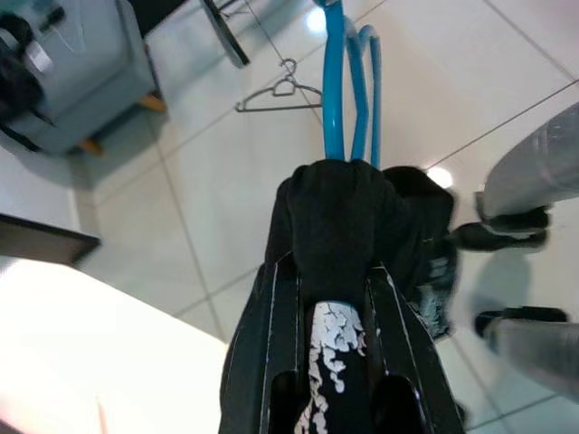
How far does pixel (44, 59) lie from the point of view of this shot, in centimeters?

102.7

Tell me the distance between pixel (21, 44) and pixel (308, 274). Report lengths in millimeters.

1381

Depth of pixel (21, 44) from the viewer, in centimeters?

107.9

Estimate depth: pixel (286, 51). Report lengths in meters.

1.200

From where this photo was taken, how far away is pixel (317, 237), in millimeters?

87

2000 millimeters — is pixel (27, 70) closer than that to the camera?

Yes.

